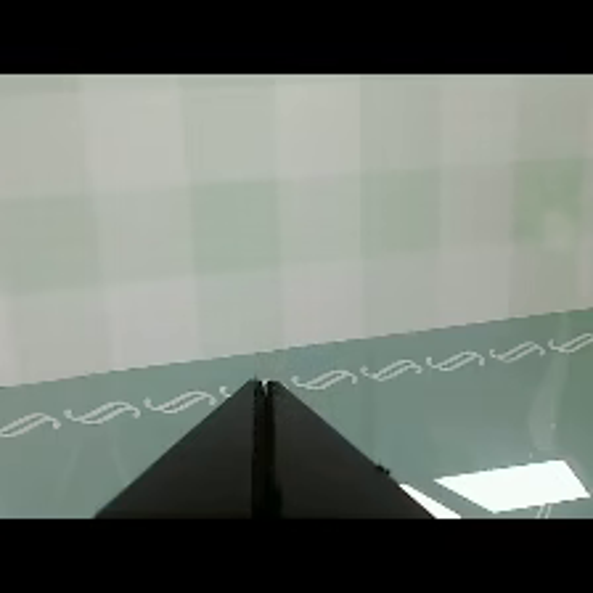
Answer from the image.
point <22, 374> depth from viewpoint (meters):
0.27
depth of point <451, 289> (meters):
0.31
point <461, 176> range from camera (meters):
0.30
depth at point <295, 213> (meters):
0.28
point <467, 215> camera distance (meters):
0.30
point <387, 313> camera depth (meters):
0.31
point <451, 289> / point <467, 215> distance (meters):
0.04
point <99, 181> z-depth (meters):
0.26
